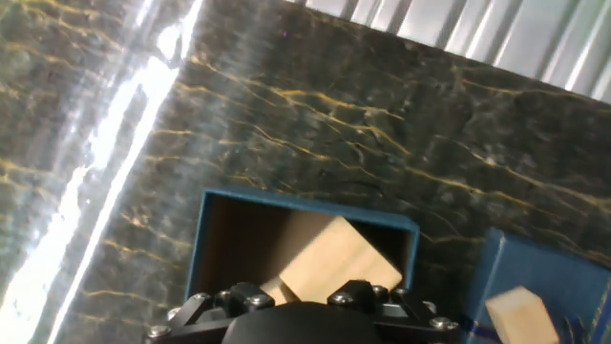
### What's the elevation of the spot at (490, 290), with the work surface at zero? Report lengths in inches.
Measured up from the work surface, the spot at (490, 290) is at 1.3 in.

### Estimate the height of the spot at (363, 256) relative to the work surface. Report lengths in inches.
Measured up from the work surface, the spot at (363, 256) is at 2.4 in.

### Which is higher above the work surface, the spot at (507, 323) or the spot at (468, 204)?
The one that's higher is the spot at (507, 323).

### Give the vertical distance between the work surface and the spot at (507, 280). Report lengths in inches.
Relative to the work surface, the height of the spot at (507, 280) is 1.3 in.

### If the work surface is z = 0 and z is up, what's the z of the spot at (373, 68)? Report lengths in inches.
The spot at (373, 68) is 0.0 in above the work surface.

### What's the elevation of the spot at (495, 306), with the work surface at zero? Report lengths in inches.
Measured up from the work surface, the spot at (495, 306) is at 2.2 in.

